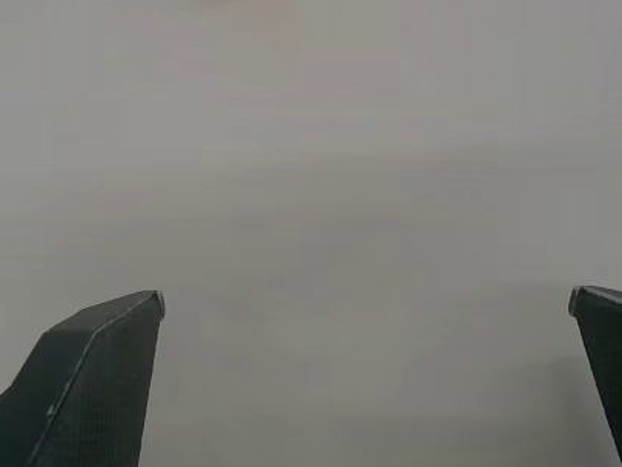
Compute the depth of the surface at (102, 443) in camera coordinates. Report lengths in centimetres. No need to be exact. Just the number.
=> 7
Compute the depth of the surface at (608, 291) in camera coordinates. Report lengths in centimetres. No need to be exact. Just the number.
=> 9
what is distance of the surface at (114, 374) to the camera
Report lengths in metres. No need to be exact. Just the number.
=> 0.08
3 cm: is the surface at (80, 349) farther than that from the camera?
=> Yes.
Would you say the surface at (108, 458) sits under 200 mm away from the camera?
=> Yes.
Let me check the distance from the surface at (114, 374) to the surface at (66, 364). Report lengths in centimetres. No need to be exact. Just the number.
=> 1
